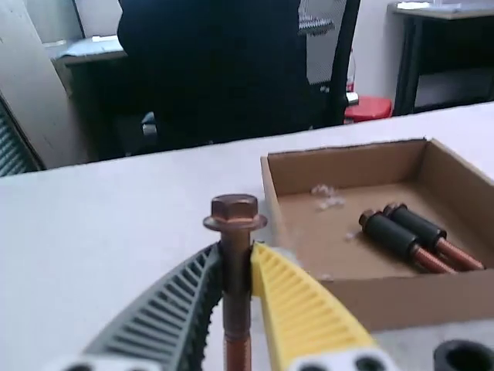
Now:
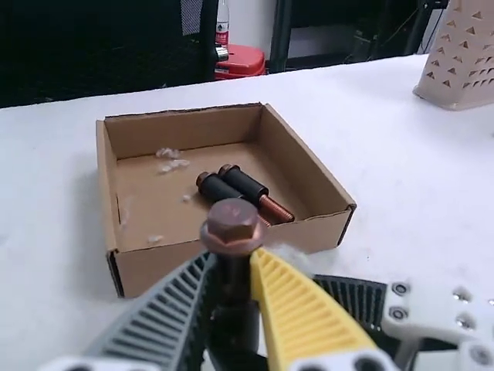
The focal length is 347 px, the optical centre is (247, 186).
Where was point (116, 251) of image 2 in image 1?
hidden
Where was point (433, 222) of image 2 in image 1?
out of view
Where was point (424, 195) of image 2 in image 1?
out of view
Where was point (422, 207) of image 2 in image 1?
out of view
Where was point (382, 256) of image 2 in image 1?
out of view
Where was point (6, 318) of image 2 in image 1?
hidden
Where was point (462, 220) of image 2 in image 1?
out of view
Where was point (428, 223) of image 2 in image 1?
out of view
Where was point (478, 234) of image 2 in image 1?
out of view
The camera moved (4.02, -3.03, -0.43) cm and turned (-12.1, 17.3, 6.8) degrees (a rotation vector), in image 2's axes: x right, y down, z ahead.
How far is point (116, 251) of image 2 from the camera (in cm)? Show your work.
In image 1: hidden, so can't triangulate
Depth by eye ≈ 18.5 cm
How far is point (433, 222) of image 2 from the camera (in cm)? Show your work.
In image 1: out of view, so can't triangulate
Depth by eye ≈ 24.1 cm
